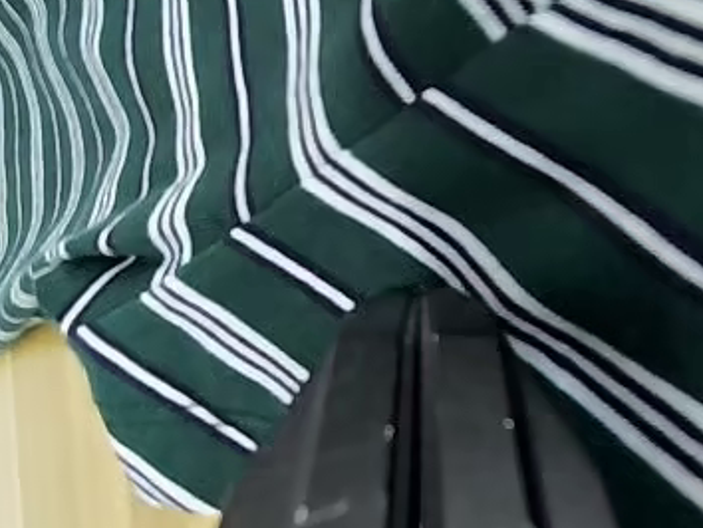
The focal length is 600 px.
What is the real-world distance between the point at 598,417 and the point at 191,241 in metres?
0.09

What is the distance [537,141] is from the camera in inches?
3.30

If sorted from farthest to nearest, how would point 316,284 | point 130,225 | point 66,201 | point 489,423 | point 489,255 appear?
point 66,201 → point 130,225 → point 316,284 → point 489,255 → point 489,423

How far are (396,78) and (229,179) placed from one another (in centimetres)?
4.5

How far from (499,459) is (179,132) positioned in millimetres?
109

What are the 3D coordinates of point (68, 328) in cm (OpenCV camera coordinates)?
(-7.1, 1.6, 16.2)

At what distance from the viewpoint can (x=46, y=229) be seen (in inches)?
7.83

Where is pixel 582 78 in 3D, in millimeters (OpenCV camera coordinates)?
(32, -25, 78)

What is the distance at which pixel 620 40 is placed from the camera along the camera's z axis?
75mm

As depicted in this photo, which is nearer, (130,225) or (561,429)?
(561,429)

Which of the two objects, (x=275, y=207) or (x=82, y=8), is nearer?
(x=275, y=207)

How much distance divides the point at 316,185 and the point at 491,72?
38 mm

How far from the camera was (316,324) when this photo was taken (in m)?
0.11

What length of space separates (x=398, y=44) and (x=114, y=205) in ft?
0.33

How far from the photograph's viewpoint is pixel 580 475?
0.196 ft

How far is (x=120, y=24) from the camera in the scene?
0.521 feet

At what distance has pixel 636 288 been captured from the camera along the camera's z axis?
79 millimetres

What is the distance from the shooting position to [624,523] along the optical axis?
0.08 m

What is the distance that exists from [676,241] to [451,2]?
4.9 cm

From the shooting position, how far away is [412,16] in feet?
0.31

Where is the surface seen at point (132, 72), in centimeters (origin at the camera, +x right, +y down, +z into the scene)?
(-5.5, -4.9, 15.6)

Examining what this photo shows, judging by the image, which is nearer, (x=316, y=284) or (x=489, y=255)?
(x=489, y=255)

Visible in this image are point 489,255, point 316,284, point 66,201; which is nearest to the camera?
point 489,255
